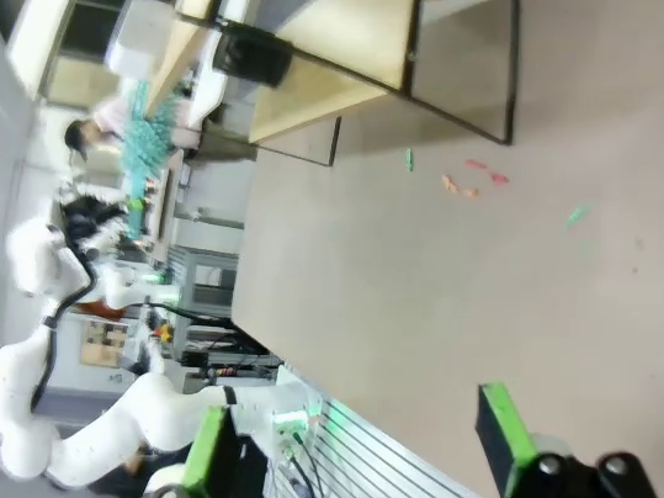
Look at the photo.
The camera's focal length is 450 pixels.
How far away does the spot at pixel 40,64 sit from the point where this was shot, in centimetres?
372.0 centimetres

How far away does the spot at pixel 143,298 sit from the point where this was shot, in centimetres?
217.4 centimetres

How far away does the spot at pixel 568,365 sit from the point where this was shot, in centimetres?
36.1 centimetres

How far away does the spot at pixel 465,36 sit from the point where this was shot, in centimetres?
53.4 centimetres

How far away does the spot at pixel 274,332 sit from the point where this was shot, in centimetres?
90.9 centimetres

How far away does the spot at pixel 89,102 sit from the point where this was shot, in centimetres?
435.3 centimetres

